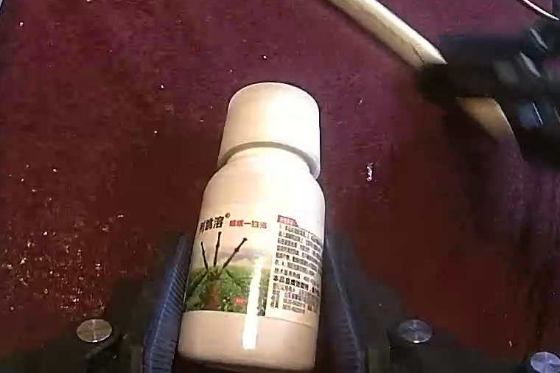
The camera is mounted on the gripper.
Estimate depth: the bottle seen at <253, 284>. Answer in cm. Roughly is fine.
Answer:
10
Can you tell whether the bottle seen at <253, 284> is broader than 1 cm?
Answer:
yes
